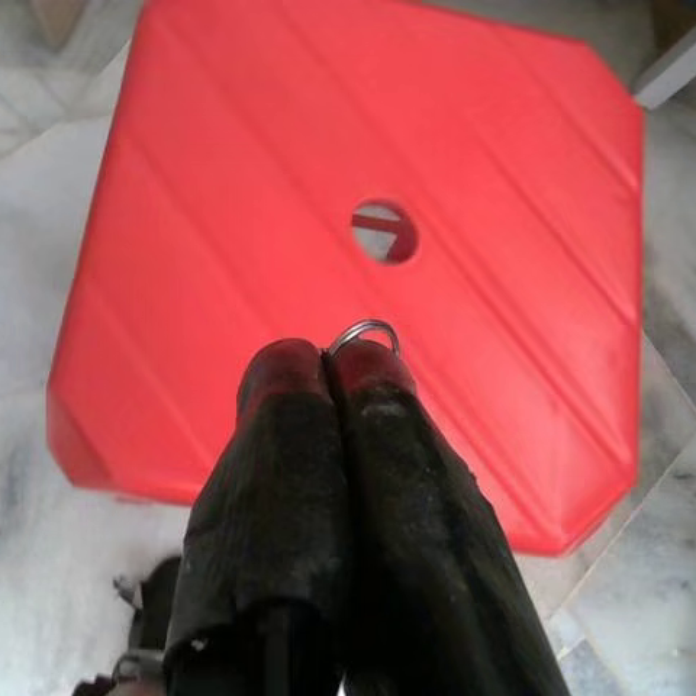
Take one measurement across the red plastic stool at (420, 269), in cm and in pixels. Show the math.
Real size ≈ 25.6 cm
Opposite edges: (89, 224), (640, 300)
Apparent size = √((640 − 89)² + (300 − 224)²) = 556 px
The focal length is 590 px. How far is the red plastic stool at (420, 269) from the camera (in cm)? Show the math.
Depth = focal length × real size / apparent size = 590 × 25.6 / 556 = 27.2 cm
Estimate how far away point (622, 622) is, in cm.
68.4
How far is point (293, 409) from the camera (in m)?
0.068
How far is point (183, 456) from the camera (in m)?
0.229
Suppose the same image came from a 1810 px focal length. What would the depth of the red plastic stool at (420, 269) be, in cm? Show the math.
Depth = focal length × real size / apparent size = 1810 × 25.6 / 556 = 83.3 cm
